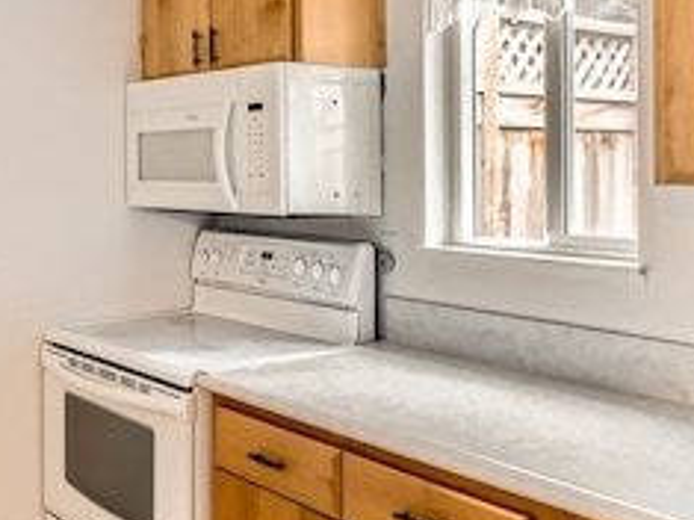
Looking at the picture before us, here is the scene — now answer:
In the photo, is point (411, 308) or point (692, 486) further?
point (411, 308)

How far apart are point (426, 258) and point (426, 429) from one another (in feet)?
2.73

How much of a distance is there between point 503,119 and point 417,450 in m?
1.09

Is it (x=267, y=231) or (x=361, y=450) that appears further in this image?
(x=267, y=231)

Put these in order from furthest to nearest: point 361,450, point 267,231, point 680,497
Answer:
point 267,231
point 361,450
point 680,497

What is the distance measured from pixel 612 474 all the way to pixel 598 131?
0.99 meters

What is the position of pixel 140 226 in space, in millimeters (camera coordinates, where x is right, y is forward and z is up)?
(-704, 3062, 115)

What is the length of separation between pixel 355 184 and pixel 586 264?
66 cm

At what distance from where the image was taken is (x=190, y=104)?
2.73m

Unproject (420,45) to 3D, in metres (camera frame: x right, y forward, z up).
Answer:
(0.20, 2.63, 0.60)

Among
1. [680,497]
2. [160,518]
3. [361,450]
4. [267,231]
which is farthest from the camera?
[267,231]

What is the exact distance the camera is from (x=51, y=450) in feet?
9.32

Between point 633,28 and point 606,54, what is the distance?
0.14 metres

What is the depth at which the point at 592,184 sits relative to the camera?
243 centimetres

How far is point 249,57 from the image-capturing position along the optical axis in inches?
103

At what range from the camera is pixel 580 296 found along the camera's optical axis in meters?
2.35

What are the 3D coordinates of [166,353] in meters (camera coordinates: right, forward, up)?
(-0.50, 2.51, -0.25)

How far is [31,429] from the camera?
2858mm

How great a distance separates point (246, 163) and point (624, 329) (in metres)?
1.03

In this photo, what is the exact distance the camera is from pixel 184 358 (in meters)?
2.44

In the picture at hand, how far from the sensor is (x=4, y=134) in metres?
2.70

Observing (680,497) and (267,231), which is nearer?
(680,497)

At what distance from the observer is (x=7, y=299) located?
2752 millimetres
